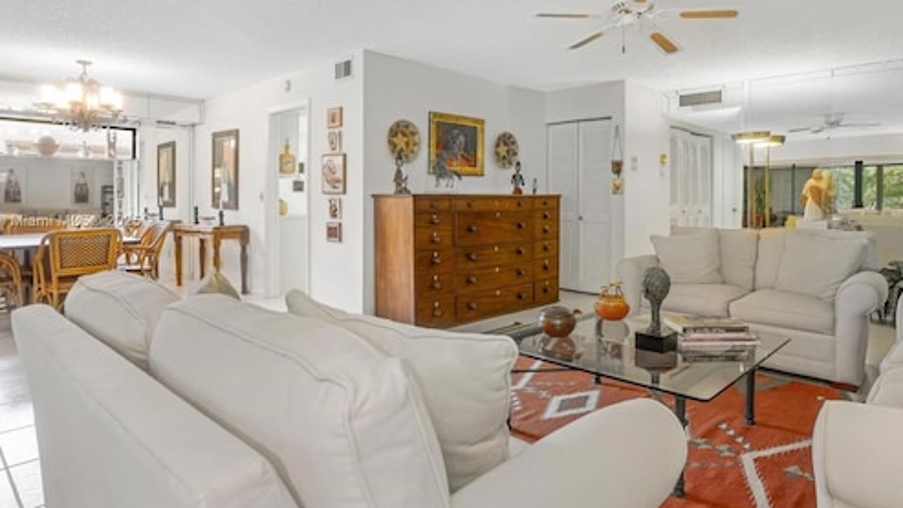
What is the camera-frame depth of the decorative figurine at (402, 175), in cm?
480.1
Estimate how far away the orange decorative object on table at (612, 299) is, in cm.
269.5
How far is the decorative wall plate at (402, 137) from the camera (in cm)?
497.3
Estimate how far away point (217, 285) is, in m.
1.56
